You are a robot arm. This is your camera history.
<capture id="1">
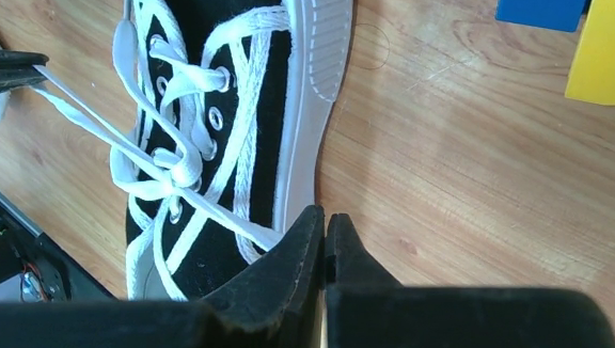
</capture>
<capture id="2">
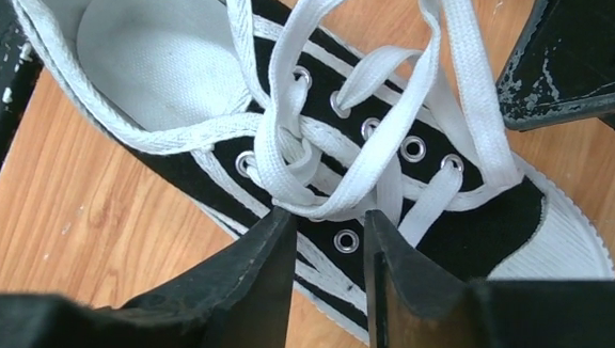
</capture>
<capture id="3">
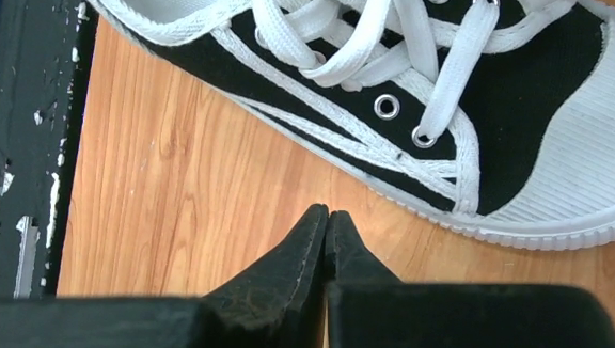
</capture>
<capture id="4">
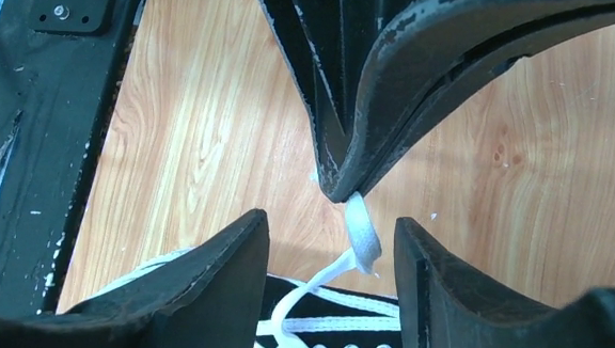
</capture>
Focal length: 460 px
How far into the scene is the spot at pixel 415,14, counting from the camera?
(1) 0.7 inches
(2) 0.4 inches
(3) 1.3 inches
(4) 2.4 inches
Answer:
(4)
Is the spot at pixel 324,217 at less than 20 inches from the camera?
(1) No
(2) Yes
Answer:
(2)
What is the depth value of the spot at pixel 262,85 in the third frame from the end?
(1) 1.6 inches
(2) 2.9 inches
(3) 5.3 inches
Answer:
(3)
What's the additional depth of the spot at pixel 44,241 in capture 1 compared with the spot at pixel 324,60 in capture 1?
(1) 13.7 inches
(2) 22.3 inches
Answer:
(1)
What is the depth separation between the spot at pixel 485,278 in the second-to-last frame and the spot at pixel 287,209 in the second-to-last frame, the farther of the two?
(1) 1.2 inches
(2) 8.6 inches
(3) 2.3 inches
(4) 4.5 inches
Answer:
(1)
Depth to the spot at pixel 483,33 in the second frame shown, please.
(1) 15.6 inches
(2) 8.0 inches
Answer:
(2)
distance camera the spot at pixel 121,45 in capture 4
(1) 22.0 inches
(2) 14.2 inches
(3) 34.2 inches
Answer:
(2)
